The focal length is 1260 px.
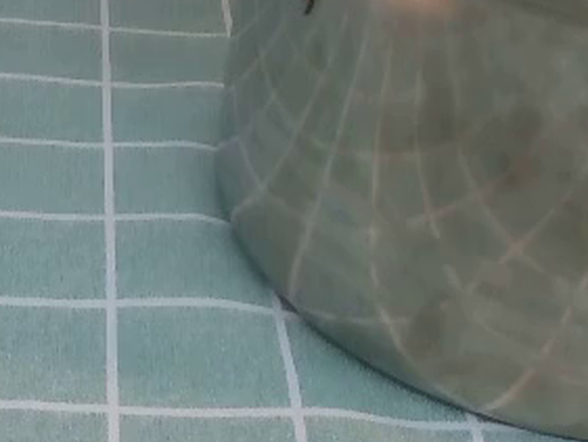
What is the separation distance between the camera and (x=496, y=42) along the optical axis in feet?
0.969

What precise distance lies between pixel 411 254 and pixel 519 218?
33 mm

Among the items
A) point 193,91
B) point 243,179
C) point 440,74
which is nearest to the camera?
point 440,74

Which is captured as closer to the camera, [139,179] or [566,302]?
[566,302]

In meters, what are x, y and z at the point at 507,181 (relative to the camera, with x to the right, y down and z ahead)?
(0.051, -0.009, 0.314)

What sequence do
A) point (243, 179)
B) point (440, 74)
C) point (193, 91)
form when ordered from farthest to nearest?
point (193, 91)
point (243, 179)
point (440, 74)

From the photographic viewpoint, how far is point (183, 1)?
53.9 centimetres

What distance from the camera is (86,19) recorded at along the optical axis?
0.512 metres

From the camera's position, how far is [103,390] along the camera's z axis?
345 mm

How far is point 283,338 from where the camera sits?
1.233 feet

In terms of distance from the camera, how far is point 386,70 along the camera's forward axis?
12.53 inches

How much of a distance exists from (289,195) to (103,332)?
67mm

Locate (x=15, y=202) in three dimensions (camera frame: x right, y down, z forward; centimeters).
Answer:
(-9.1, -0.6, 40.8)

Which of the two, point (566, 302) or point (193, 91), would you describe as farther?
point (193, 91)

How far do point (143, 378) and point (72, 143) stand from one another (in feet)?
0.393

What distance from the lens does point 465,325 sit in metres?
0.344

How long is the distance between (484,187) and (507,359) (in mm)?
55

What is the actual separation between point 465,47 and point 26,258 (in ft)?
0.514

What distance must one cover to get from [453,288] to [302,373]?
5.4 centimetres

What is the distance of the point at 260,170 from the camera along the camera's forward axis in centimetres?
37.3

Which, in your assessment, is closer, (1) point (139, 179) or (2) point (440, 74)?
(2) point (440, 74)

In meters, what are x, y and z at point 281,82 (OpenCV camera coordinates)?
(-0.004, -0.038, 0.351)

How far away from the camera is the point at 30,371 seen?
346mm
